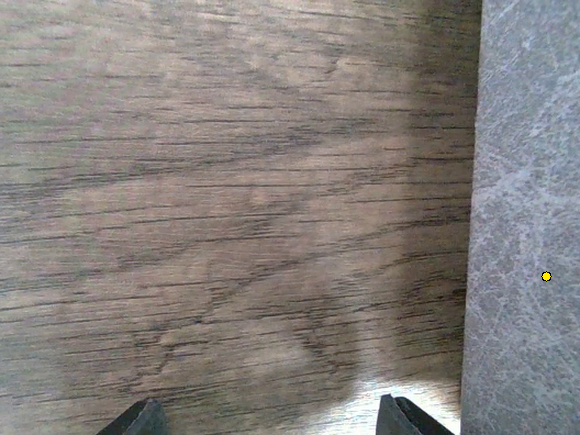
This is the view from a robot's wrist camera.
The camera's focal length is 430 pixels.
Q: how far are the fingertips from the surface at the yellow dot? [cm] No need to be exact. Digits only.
6
